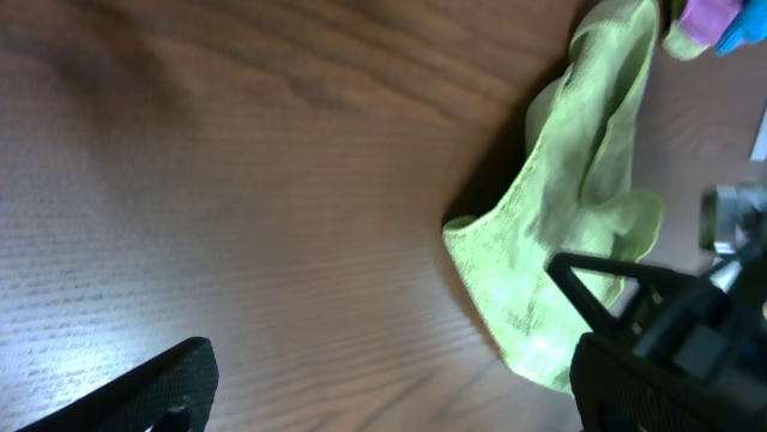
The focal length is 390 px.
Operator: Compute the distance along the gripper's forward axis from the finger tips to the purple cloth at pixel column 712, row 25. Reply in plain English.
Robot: 32.3 cm in the pointing direction.
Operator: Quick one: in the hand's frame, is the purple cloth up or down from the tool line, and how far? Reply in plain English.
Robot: Move 7.4 cm up.
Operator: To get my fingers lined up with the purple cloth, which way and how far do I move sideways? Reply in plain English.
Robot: Just about 29.7 cm right.
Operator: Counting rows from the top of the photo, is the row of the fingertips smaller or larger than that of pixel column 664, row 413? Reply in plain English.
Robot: The row number is smaller for the fingertips.
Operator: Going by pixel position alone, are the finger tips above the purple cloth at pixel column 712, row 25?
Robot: No.
